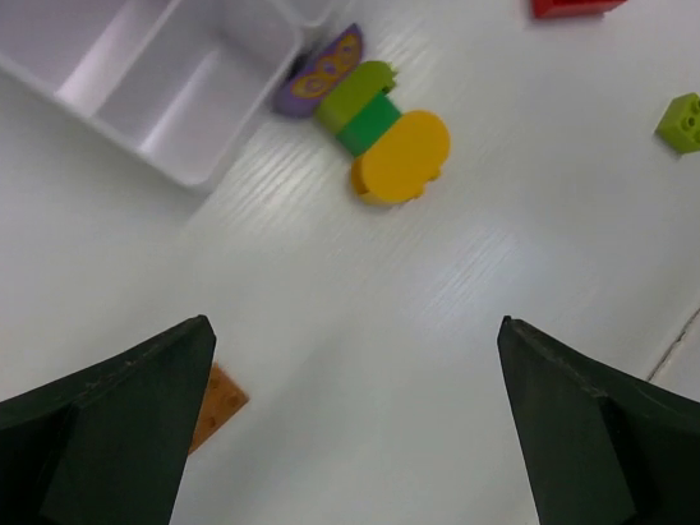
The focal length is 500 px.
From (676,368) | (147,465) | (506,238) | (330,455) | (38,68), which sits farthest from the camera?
(676,368)

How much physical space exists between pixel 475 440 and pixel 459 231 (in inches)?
5.81

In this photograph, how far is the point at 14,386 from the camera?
28.6 cm

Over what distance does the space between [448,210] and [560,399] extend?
24.8 centimetres

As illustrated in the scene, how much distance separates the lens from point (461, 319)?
343 mm

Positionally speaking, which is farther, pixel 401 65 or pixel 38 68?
pixel 401 65

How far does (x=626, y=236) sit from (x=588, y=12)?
16.6cm

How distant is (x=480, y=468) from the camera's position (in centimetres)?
35.0

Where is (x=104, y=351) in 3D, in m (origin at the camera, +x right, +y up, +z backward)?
(-0.142, -0.052, -0.295)

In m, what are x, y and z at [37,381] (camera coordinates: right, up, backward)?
(-0.175, -0.067, -0.288)

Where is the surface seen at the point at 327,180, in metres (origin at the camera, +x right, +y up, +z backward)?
(-0.014, 0.052, -0.319)

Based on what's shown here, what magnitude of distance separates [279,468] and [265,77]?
0.798 feet

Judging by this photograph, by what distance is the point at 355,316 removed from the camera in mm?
326

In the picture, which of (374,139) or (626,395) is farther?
(374,139)

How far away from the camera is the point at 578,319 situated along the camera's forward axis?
0.363m

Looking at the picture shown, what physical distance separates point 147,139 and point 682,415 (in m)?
0.292

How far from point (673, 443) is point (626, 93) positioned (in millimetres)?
380

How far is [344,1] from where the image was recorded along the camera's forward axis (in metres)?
0.291

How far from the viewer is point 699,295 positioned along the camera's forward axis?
388 mm

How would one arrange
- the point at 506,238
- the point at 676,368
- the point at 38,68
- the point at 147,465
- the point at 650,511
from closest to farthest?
the point at 650,511
the point at 147,465
the point at 38,68
the point at 506,238
the point at 676,368

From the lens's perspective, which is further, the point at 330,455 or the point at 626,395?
the point at 330,455

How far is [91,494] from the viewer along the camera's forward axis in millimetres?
90

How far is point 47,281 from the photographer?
287mm
